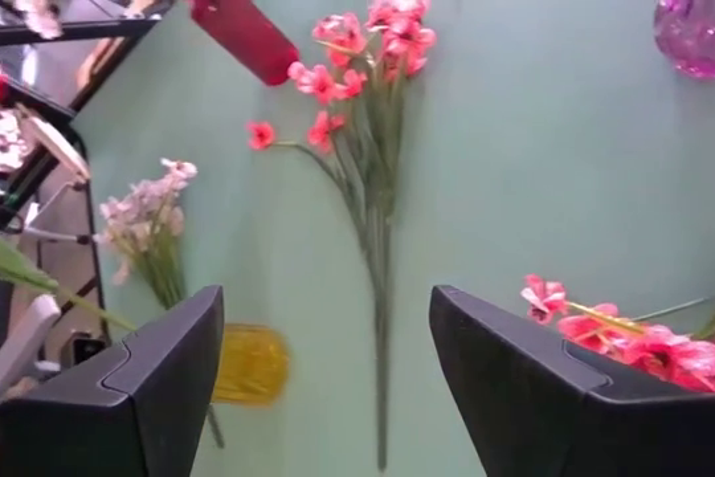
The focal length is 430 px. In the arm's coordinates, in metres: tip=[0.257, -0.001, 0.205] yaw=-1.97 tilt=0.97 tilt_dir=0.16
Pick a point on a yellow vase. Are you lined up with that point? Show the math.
Yellow vase: at (253, 359)
Spot straight below the gripper: (519, 376)
Error right in the picture ≈ -0.183 m
Error up in the picture ≈ 0.019 m
Picture right, in the arm's axes = (cos(yaw), sin(yaw)) = (cos(-1.97), sin(-1.97)) = (-0.389, -0.921)
Picture up, in the arm's axes = (-sin(yaw), cos(yaw)) = (0.921, -0.389)
Move = error right × picture right + error up × picture up = -0.183 × (-0.389, -0.921) + 0.019 × (0.921, -0.389) = (0.089, 0.161) m
Target = tip + move = (0.257, -0.001) + (0.089, 0.161) = (0.346, 0.160) m
Length of the move = √(0.089² + 0.161²) = 0.184 m
Lined up (within 0.02 m)? 0.184 ≥ 0.02, so no
